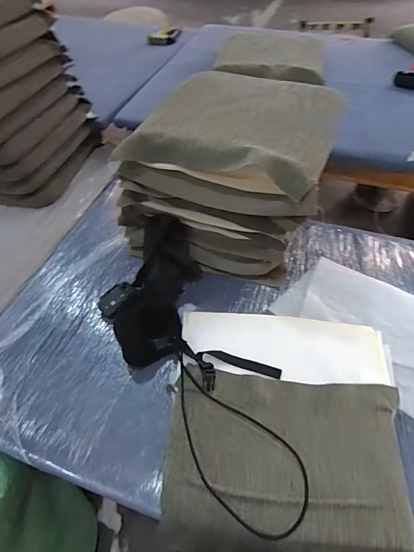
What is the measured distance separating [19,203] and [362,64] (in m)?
1.48

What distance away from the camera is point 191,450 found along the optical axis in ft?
2.21

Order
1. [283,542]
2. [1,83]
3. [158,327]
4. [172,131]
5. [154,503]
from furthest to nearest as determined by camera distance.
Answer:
[1,83], [158,327], [172,131], [154,503], [283,542]

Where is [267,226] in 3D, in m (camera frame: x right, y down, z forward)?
(0.136, -0.113, 0.812)

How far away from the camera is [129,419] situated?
780 mm

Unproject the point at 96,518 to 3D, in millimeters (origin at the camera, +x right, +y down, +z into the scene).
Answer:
(-362, 796, 1176)

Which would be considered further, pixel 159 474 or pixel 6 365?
pixel 6 365

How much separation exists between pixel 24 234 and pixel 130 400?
2.342 feet

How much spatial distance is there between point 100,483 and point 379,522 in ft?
1.69

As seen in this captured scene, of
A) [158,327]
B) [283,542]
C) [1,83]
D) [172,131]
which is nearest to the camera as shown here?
[283,542]

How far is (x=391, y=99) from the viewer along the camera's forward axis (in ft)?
4.50

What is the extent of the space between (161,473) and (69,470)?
0.19 meters

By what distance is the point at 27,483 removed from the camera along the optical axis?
0.85 meters

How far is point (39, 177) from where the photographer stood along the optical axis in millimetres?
1217

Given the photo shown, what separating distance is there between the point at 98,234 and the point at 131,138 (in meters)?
0.43

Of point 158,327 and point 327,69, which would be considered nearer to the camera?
point 158,327

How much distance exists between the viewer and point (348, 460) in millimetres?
663

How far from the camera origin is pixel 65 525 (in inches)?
37.56

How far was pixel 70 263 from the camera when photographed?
41.59 inches

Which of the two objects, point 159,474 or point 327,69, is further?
point 327,69

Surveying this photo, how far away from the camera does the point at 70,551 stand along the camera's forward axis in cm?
98.1

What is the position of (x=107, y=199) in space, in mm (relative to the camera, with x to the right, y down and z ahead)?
(-352, -271, 1265)

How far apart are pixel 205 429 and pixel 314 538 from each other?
24.9 centimetres
